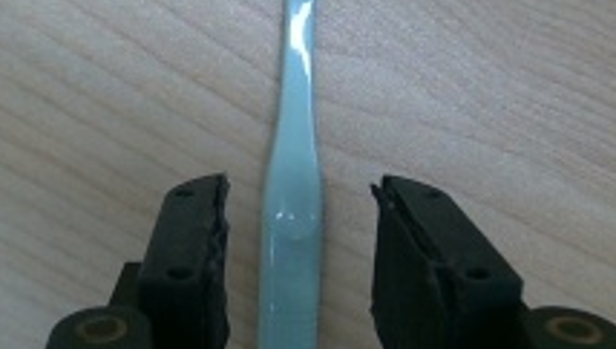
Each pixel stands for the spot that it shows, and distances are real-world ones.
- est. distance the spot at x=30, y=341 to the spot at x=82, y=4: 7.4 cm
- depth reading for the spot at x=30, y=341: 13.2 cm
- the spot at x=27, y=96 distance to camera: 12.6 cm
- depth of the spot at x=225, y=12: 12.9 cm
